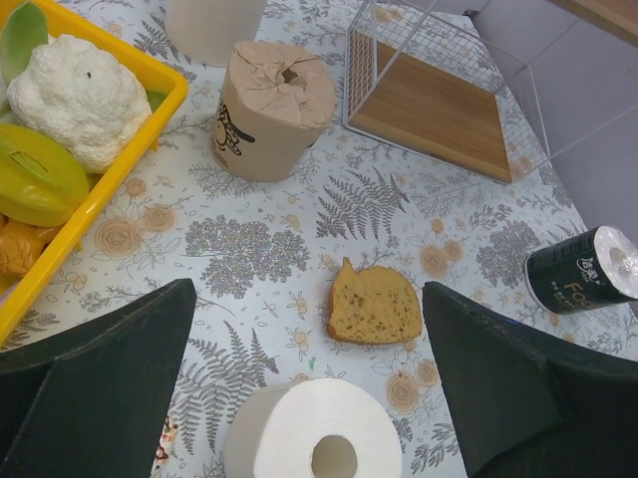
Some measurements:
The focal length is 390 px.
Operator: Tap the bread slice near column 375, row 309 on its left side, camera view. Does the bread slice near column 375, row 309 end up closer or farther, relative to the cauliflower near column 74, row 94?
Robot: Farther.
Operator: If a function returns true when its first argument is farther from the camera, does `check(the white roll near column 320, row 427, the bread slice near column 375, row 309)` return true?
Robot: No.
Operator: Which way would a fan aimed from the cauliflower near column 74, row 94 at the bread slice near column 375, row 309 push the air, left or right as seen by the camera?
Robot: Right.
